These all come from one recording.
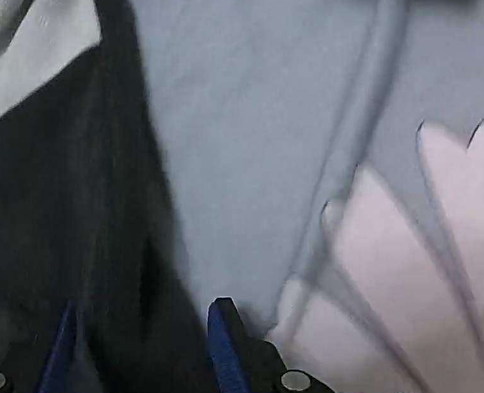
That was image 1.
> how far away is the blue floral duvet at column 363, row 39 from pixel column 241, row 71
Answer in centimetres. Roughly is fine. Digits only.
5
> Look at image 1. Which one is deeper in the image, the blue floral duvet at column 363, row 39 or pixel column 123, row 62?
pixel column 123, row 62
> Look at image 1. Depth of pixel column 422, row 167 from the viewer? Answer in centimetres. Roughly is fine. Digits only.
12
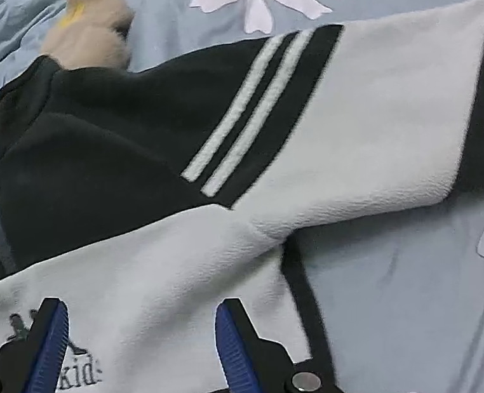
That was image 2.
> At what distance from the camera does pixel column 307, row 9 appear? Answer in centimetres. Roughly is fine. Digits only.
35
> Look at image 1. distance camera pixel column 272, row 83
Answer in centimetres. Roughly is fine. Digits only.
14
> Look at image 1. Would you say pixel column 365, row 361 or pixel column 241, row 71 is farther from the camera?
pixel column 241, row 71
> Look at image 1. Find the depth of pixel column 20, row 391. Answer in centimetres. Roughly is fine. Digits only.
6
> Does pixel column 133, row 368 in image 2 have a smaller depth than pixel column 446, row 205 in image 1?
Nope.
